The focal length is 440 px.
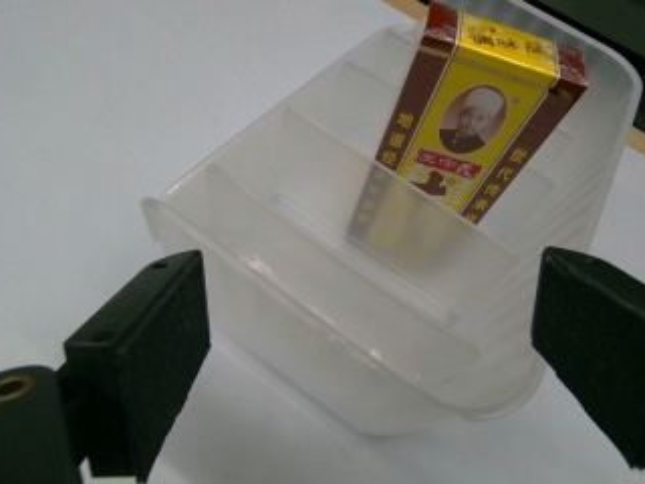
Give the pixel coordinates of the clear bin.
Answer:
(311,303)

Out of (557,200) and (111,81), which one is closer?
(557,200)

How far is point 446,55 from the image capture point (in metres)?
0.148

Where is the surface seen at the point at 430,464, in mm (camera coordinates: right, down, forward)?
(49, 100, 195)

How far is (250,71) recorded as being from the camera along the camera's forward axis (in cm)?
30.9

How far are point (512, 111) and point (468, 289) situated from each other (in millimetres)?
89

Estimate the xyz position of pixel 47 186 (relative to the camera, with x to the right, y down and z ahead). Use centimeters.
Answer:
(-14.4, -2.9, 23.2)

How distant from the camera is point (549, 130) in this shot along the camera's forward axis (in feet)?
0.529

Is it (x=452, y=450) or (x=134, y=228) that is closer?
(x=452, y=450)

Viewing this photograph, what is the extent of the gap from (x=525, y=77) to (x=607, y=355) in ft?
0.356

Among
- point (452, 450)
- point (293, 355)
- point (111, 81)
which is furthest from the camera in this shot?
point (111, 81)

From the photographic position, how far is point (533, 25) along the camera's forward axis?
0.247m

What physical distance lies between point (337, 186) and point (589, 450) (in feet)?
0.595

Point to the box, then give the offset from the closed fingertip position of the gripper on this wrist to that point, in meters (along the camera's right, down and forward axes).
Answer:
(470,122), offset (0.045, -0.052, 0.054)

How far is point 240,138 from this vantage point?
201 mm

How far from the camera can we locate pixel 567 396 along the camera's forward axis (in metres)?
0.226

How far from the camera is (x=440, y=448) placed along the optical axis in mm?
199

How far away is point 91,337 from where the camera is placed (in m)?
0.063

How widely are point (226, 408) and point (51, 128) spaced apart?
0.188 m
